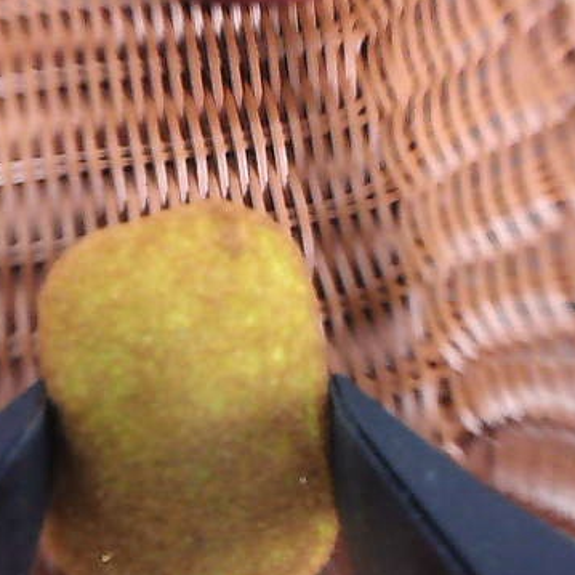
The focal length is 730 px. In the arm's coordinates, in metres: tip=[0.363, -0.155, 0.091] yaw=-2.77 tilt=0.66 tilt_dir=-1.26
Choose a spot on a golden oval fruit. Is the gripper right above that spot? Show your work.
Golden oval fruit: at (189, 417)
Going straight down, the gripper lands at: (198, 400)
Gap right in the image ≈ -0.002 m
Gap up in the image ≈ -0.003 m
Image right, in the arm's axes = (cos(yaw), sin(yaw)) = (cos(-2.77), sin(-2.77)) = (-0.932, -0.363)
Image up, in the arm's axes = (-sin(yaw), cos(yaw)) = (0.363, -0.932)
Move = gap right × image right + gap up × image up = -0.002 × (-0.932, -0.363) + (-0.003) × (0.363, -0.932) = (0.001, 0.004) m
Target = tip + move = (0.363, -0.155) + (0.001, 0.004) = (0.364, -0.151) m
Length of the move = √(0.001² + 0.004²) = 0.004 m
Lined up (within 0.02 m)? 0.004 < 0.02, so yes
